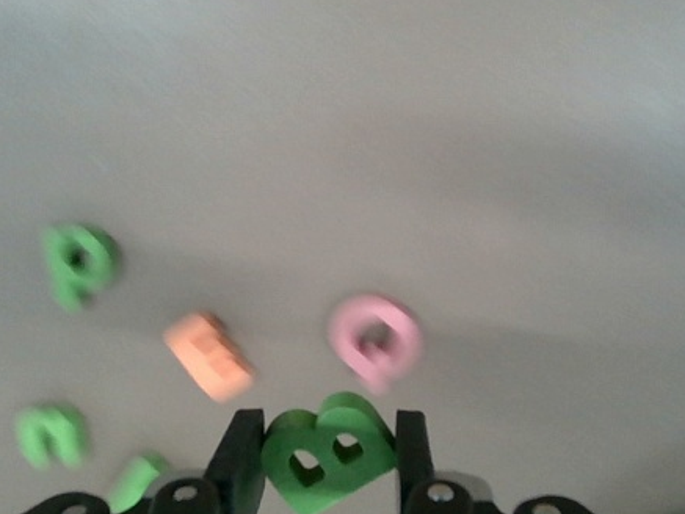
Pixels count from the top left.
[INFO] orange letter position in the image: (209, 358)
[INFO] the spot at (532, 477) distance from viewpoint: 10.7 inches
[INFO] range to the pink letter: 10.1 inches
